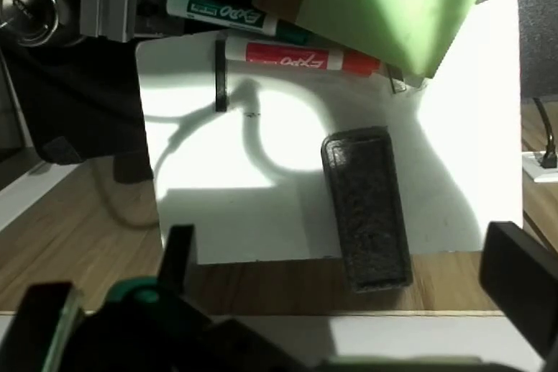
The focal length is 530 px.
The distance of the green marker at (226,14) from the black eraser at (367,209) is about 191 mm.
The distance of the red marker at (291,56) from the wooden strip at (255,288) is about 399 mm.
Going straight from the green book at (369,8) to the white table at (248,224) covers 202 mm.
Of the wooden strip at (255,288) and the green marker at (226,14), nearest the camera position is the green marker.
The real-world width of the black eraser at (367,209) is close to 53 mm.
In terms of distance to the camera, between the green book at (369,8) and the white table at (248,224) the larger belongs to the white table.
